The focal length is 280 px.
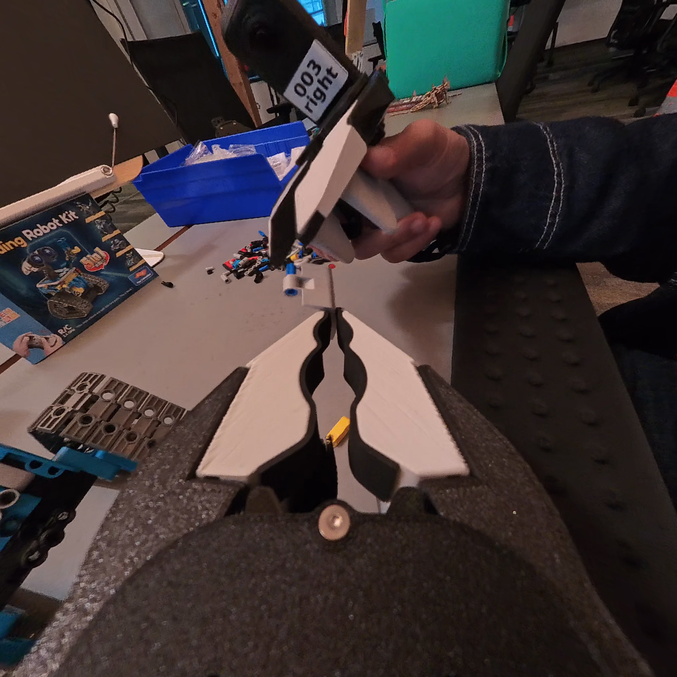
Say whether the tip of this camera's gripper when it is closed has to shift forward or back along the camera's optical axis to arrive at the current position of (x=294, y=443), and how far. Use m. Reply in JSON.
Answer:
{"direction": "back", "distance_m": 0.083}

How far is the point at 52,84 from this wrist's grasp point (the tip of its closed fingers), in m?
0.499

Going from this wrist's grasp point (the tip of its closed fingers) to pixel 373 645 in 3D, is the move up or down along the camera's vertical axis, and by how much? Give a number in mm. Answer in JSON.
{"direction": "down", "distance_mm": 56}

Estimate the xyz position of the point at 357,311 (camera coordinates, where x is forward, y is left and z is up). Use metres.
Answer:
(0.295, -0.020, 0.028)

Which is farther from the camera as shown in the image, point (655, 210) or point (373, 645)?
point (655, 210)

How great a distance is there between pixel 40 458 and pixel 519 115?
425.1 centimetres

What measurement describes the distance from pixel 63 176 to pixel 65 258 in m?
0.101

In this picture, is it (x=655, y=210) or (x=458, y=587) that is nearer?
(x=458, y=587)

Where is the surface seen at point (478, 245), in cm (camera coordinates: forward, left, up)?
(24.9, -12.3, 8.2)

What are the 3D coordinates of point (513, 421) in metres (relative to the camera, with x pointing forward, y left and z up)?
(0.169, -0.104, -0.050)

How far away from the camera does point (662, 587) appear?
0.370 feet

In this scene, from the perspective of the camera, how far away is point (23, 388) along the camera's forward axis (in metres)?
0.311

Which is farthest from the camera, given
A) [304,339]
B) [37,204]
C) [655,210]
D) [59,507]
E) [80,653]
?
[37,204]

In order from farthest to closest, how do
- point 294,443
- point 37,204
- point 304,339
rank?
point 37,204
point 304,339
point 294,443

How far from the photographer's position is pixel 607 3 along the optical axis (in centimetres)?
388.4

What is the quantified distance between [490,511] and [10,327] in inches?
18.69

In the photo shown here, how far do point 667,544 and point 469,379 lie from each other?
4.26 inches

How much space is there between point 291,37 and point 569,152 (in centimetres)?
21.4

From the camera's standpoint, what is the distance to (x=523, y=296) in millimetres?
236

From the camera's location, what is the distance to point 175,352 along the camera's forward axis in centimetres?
30.5

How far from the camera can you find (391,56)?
3.394ft

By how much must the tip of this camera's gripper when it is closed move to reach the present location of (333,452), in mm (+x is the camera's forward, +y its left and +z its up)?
(42, 4, -93)

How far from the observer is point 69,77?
0.360 metres

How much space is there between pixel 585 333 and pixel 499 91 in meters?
1.066

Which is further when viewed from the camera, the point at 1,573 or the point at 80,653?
the point at 1,573

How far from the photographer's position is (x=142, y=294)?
409 mm

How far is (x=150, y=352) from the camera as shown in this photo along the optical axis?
31.3 cm
